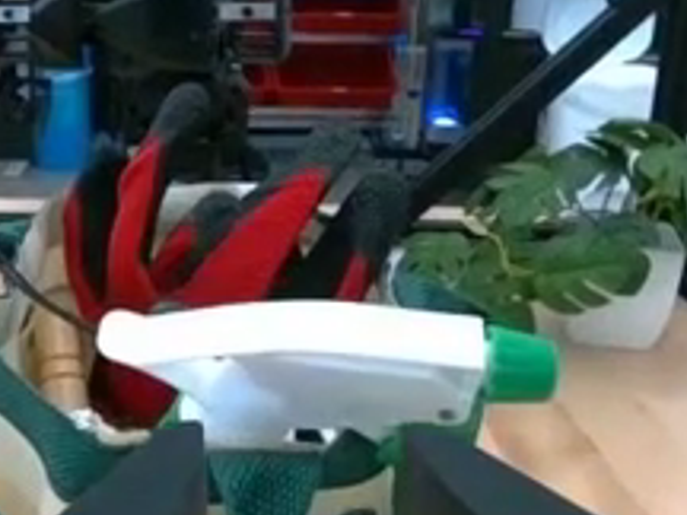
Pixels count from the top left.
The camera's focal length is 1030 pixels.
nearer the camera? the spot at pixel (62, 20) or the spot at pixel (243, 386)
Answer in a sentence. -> Looking at the spot at pixel (62, 20) and the spot at pixel (243, 386), what sits nearer the lens is the spot at pixel (243, 386).
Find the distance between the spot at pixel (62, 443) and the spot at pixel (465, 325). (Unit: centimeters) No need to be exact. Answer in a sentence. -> The distance separating the spot at pixel (62, 443) and the spot at pixel (465, 325) is roughly 9 cm.
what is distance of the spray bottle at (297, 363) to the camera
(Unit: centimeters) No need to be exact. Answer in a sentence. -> From the viewpoint of this photo, the spray bottle at (297, 363) is 21 cm away.
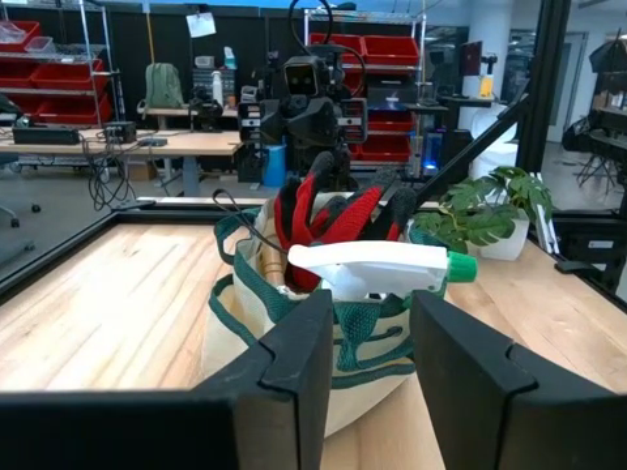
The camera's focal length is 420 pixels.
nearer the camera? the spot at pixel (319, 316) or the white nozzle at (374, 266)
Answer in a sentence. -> Looking at the spot at pixel (319, 316) and the white nozzle at (374, 266), what sits nearer the lens is the spot at pixel (319, 316).
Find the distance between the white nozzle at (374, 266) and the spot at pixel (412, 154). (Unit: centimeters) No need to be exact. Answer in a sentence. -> The distance separating the white nozzle at (374, 266) and the spot at pixel (412, 154) is roughly 425 cm.
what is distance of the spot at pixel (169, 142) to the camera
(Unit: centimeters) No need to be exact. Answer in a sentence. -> From the viewpoint of this photo, the spot at pixel (169, 142) is 217 cm away.
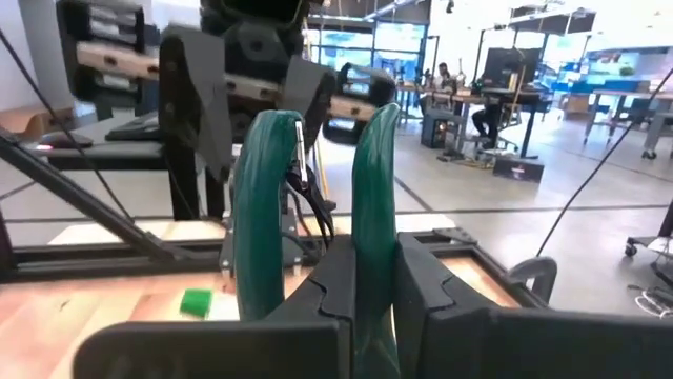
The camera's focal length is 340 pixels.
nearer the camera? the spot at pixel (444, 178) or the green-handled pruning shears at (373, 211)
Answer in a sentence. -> Looking at the spot at pixel (444, 178) and the green-handled pruning shears at (373, 211), what sits nearer the lens is the green-handled pruning shears at (373, 211).
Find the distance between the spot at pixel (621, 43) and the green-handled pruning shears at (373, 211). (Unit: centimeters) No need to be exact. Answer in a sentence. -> The distance separating the spot at pixel (621, 43) and the green-handled pruning shears at (373, 211) is roughly 627 cm.
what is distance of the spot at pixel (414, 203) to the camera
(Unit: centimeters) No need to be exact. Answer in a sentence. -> From the viewpoint of this photo, the spot at pixel (414, 203) is 307 cm away.
